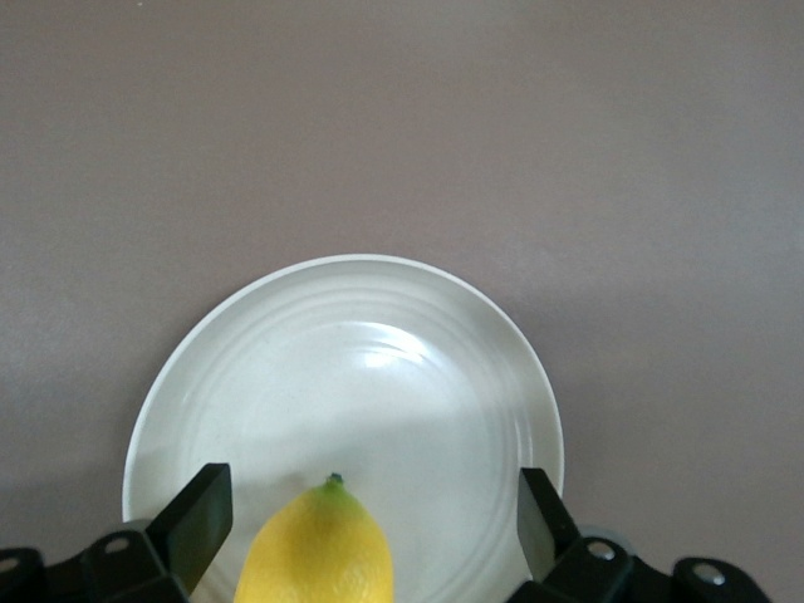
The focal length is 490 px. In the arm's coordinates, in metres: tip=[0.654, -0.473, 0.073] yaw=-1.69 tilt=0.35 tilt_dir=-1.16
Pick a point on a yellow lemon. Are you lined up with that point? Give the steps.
Yellow lemon: pixel (317, 553)
Where the gripper would land: (341, 452)
Error right in the image ≈ -0.017 m
Error up in the image ≈ -0.025 m
Image right, in the arm's axes = (cos(yaw), sin(yaw)) = (cos(-1.69), sin(-1.69)) = (-0.119, -0.993)
Image up, in the arm's axes = (-sin(yaw), cos(yaw)) = (0.993, -0.119)
Move = error right × image right + error up × image up = -0.017 × (-0.119, -0.993) + (-0.025) × (0.993, -0.119) = (-0.023, 0.020) m
Goal = tip + move = (0.654, -0.473) + (-0.023, 0.020) = (0.631, -0.453) m
Distance to move = √((-0.023)² + 0.020²) = 0.030 m
Lined up (within 0.02 m)? 0.030 ≥ 0.02, so no
